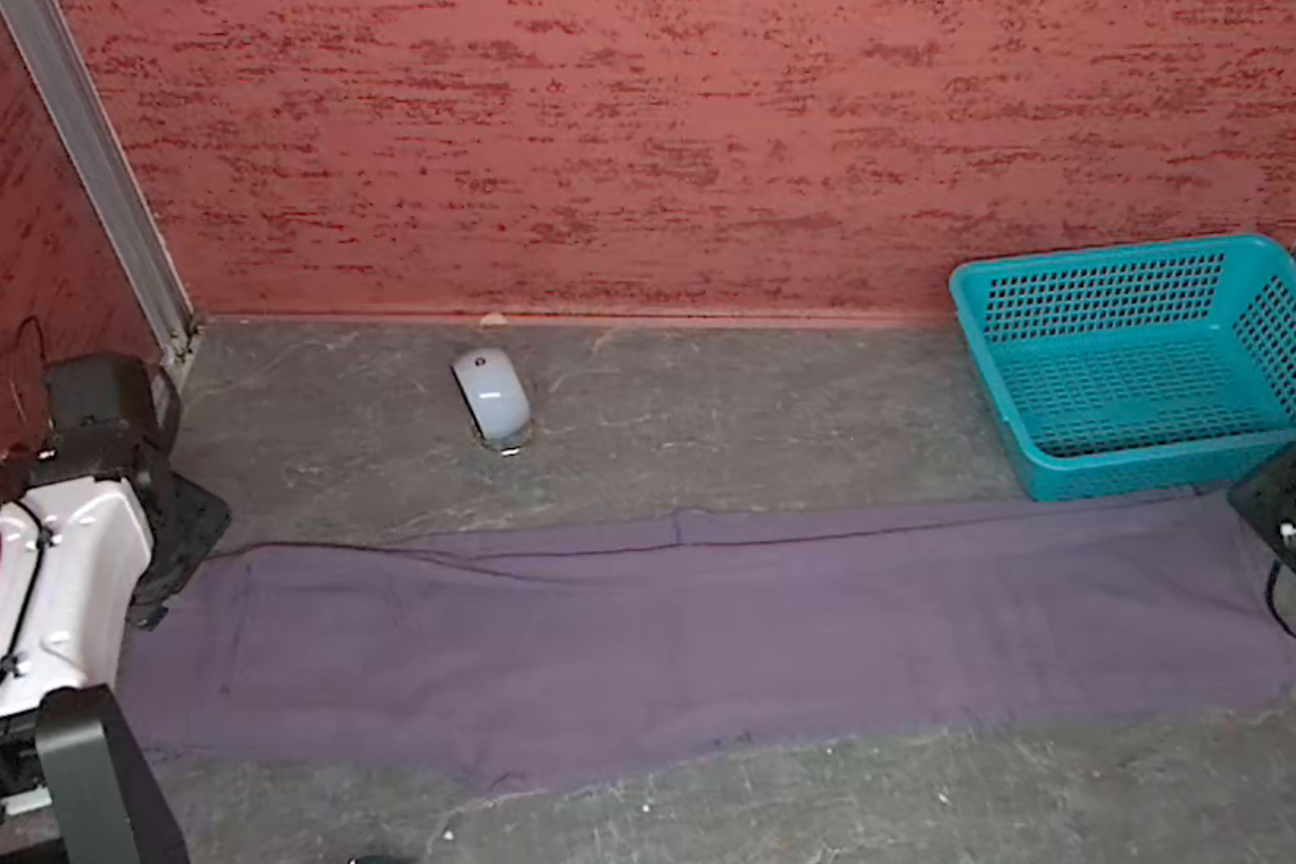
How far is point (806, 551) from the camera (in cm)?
106.1
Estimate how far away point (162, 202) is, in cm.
115.7
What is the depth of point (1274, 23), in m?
1.003
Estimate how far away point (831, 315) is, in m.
1.268
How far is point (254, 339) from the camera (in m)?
1.232
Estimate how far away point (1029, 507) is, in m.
1.085
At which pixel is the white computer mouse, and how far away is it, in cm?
(486, 377), 108.0 cm
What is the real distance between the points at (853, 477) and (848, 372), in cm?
14.6
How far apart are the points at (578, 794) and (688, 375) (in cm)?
46.5
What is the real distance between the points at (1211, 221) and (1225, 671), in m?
0.472
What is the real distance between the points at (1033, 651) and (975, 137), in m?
0.477
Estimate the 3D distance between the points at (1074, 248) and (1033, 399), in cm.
16.1
